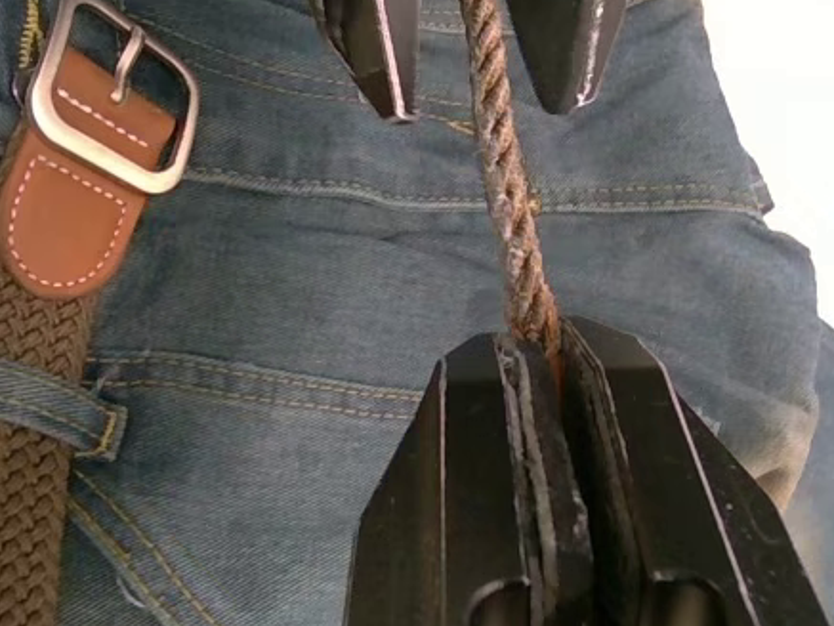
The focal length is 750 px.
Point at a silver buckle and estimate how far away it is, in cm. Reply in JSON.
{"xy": [75, 144], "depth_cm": 17.4}
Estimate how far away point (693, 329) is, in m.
0.268
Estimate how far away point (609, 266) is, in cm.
26.4
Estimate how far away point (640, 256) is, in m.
0.267
